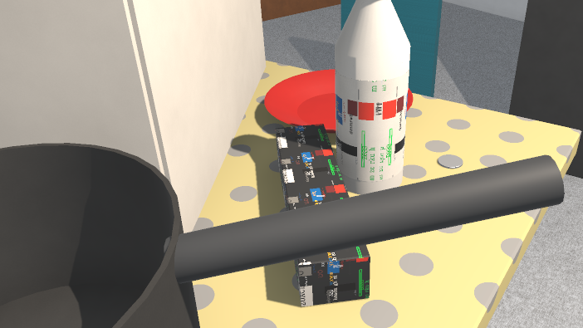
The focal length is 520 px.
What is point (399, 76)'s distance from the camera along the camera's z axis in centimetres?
39.8

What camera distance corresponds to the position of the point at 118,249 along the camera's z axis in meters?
0.351

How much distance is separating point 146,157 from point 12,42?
108 millimetres

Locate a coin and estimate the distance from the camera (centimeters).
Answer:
(450, 161), 48.5 centimeters

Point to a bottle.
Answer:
(371, 88)

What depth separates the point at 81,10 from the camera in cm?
30.8

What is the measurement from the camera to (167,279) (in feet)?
0.723

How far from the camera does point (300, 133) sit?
47.4 centimetres

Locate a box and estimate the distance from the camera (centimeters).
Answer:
[314, 186], 39.9 centimeters

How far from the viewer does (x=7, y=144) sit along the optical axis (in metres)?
0.367

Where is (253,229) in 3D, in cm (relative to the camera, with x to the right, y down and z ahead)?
(-1.6, 2.9, 22.7)

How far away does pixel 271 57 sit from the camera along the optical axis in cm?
289.1

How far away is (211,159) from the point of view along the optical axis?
18.61 inches

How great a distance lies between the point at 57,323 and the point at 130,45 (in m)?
0.186

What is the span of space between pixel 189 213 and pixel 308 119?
207 millimetres

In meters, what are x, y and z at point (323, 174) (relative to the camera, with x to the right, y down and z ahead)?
(0.026, 0.009, 0.413)

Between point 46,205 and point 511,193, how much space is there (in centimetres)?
27.9
